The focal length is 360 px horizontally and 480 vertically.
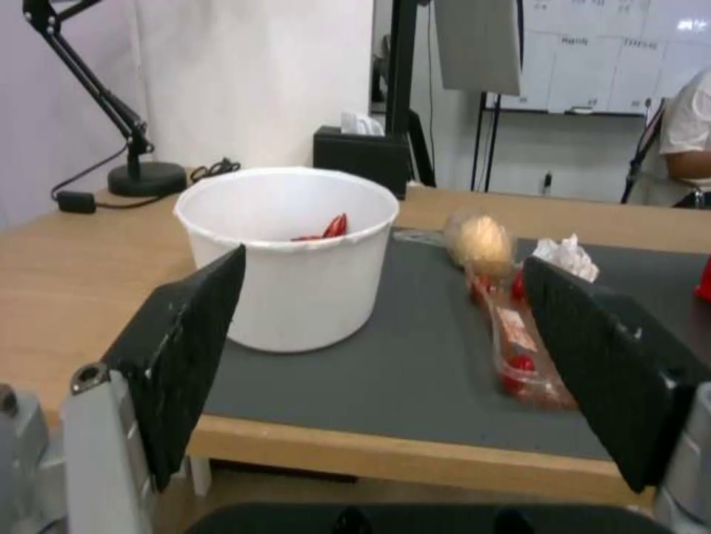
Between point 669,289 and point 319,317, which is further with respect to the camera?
point 669,289

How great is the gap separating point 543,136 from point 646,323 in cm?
332.4

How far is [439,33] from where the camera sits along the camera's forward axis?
191.4 cm

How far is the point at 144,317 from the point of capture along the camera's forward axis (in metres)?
0.088

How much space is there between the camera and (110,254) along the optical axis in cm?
51.0

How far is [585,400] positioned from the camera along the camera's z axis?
9.7 centimetres

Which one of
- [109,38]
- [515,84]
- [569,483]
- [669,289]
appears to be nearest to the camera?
[569,483]

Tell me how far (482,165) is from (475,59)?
1.259m

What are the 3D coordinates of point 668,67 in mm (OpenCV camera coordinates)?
(2344, -1133, 2667)

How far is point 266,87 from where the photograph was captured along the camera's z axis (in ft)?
2.801

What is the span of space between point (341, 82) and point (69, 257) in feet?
1.943

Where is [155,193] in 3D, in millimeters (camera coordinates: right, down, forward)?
(-390, -112, 701)

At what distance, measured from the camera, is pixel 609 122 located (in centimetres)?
289.0

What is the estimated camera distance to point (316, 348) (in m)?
0.373

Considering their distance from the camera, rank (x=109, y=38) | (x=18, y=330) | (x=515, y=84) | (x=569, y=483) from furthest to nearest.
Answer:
(x=515, y=84) > (x=109, y=38) > (x=18, y=330) > (x=569, y=483)

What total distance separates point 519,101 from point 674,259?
95.90 inches

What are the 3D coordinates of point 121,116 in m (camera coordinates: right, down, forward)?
(-0.454, -0.223, 0.696)

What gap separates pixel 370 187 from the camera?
1.488 ft

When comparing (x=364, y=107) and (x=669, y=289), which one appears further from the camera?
(x=364, y=107)

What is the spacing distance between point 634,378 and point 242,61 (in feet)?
2.991

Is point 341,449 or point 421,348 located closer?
point 341,449

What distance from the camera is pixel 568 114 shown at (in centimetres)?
273.8

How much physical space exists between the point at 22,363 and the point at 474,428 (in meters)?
0.414
